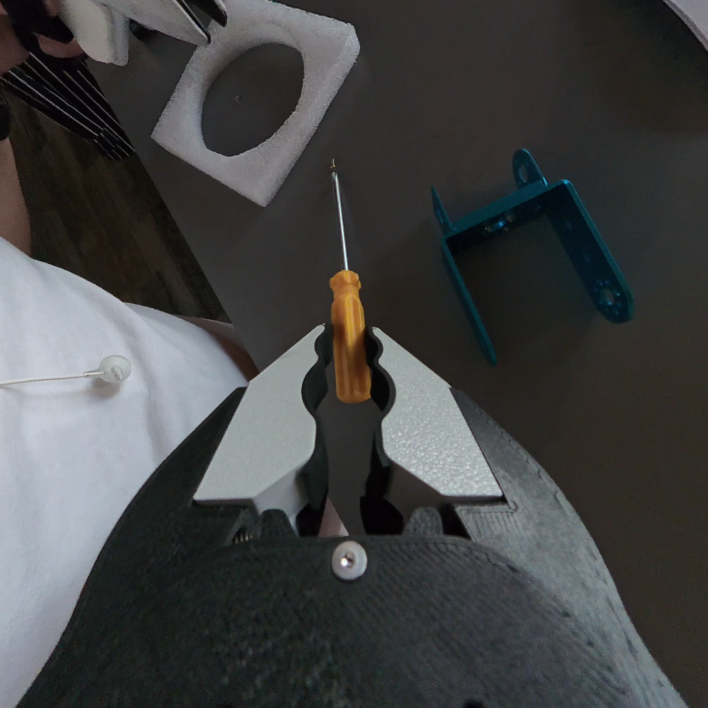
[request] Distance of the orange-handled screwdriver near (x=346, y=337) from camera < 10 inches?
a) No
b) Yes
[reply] b) Yes
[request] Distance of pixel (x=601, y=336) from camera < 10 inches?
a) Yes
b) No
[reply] a) Yes
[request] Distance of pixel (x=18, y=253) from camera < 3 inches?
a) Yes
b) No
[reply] b) No
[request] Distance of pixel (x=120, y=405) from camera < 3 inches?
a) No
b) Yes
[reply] a) No
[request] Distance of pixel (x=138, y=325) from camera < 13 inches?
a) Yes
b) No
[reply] a) Yes
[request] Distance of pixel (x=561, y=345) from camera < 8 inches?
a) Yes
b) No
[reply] a) Yes
